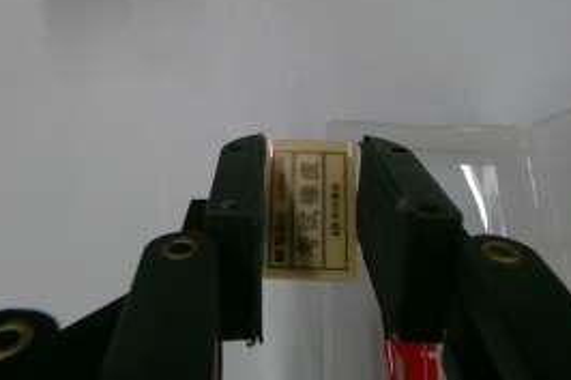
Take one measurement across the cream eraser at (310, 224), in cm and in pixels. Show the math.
True span ≈ 2.8 cm
Endpoints: (310, 140), (310, 278)
Span in the image = 278 - 140 = 138 px
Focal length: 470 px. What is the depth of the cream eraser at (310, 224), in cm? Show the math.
Depth = focal length · true span / span in the image = 470 · 2.8 / 138 = 9.5 cm
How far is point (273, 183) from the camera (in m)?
0.098
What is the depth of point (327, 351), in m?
0.158
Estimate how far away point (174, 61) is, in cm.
20.5
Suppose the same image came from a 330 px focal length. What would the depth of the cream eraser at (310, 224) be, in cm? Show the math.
Depth = focal length · true span / span in the image = 330 · 2.8 / 138 = 6.7 cm
